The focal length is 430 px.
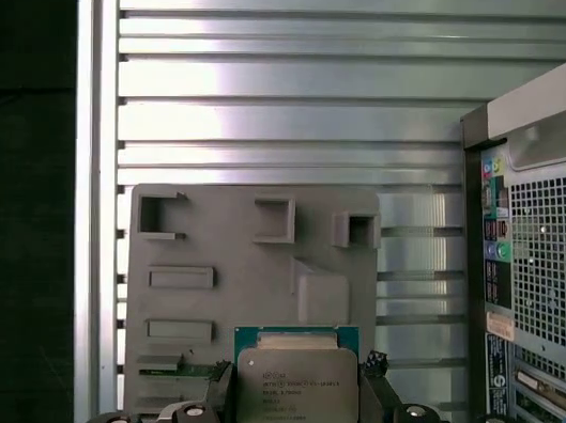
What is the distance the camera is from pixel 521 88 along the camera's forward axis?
29.4 cm

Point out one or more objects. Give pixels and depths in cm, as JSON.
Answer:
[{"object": "cpu", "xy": [297, 410], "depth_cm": 14.8}]

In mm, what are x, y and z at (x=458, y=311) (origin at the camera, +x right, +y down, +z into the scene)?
(159, 91, 388)

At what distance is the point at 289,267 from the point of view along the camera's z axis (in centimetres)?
37.2

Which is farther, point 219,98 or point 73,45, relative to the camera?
point 73,45

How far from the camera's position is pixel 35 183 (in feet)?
3.778

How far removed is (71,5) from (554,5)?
1.202m

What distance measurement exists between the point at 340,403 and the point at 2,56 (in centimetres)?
138.2

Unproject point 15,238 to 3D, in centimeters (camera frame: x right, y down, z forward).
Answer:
(-74.2, 7.6, 114.5)

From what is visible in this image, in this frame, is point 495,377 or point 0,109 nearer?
point 495,377

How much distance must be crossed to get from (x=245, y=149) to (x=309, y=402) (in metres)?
0.267

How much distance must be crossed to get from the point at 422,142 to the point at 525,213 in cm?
11.1

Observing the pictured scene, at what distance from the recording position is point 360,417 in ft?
0.484

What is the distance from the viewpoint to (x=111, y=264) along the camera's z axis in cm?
36.9

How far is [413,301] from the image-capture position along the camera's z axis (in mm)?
386

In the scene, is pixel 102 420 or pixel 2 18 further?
pixel 2 18

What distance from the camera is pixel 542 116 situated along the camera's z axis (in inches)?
10.79

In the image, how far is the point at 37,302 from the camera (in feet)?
3.738
